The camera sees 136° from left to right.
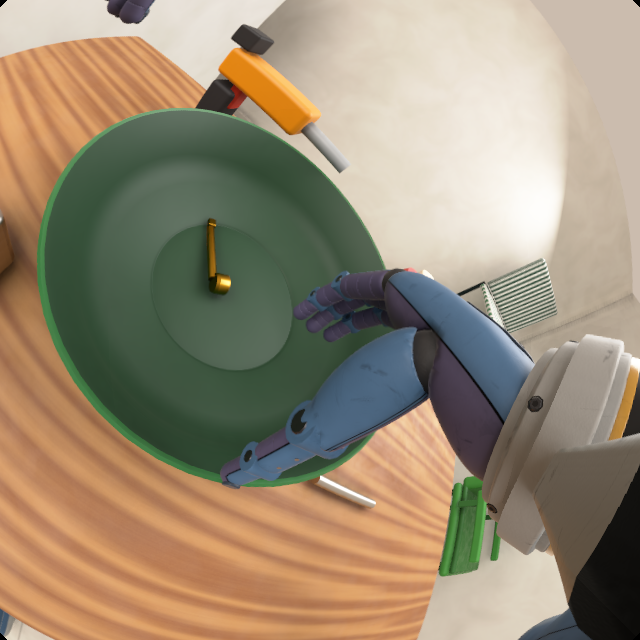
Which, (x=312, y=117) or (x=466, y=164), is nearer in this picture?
(x=312, y=117)

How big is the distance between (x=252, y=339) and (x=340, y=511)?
0.947 feet

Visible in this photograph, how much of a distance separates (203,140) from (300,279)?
0.852ft

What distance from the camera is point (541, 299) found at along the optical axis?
1.803 meters

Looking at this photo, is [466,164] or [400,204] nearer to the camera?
[466,164]

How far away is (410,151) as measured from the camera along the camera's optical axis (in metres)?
1.694

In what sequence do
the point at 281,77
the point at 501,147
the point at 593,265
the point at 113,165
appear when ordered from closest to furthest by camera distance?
the point at 113,165 < the point at 281,77 < the point at 501,147 < the point at 593,265

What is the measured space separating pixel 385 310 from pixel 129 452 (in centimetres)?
26.0

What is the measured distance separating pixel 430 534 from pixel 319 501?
411mm

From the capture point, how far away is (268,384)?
1.033 feet

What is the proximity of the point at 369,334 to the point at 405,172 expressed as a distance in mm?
1940

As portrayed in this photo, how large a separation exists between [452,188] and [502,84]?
0.983 metres

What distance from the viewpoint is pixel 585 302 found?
1.842m

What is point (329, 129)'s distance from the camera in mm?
1753

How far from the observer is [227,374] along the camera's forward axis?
28.9 centimetres

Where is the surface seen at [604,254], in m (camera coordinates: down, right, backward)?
(-0.618, 2.683, -1.463)

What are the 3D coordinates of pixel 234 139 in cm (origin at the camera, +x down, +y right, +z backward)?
(-25.8, -12.2, -31.2)

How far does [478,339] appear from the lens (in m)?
0.070

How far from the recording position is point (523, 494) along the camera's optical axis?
0.037 meters

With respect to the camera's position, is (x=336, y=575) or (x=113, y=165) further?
(x=336, y=575)

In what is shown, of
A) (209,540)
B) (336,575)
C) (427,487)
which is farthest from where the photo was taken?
(427,487)

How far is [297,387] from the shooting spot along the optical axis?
33.3 centimetres

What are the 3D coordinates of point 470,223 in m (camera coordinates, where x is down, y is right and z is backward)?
(-0.804, 1.254, -1.908)
